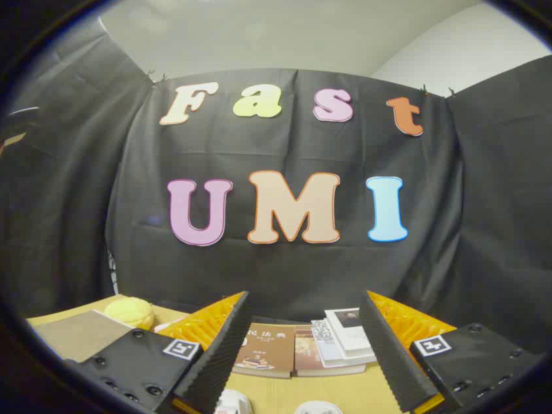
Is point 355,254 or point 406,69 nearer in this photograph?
point 355,254

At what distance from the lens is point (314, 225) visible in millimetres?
849

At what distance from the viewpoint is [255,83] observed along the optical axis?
3.357ft

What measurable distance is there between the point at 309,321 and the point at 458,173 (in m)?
1.080

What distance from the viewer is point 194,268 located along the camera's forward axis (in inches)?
33.94

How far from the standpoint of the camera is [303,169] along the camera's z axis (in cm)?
89.8

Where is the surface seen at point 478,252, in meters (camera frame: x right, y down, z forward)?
(0.836, 0.222, 0.588)

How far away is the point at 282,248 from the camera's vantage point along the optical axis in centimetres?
85.6

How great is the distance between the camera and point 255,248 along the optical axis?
869 millimetres

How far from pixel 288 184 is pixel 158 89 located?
3.902ft

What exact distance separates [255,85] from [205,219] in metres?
0.846

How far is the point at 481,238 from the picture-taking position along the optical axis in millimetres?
593

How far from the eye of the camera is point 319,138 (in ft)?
3.016

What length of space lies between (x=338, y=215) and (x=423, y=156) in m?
0.567

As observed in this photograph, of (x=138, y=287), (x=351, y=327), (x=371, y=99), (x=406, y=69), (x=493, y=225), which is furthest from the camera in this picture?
(x=406, y=69)

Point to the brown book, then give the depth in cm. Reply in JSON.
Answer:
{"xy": [266, 353], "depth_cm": 43.1}

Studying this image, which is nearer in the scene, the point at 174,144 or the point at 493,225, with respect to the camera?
the point at 493,225

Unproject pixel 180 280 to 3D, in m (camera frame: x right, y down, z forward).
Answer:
(-0.438, 0.368, 0.847)
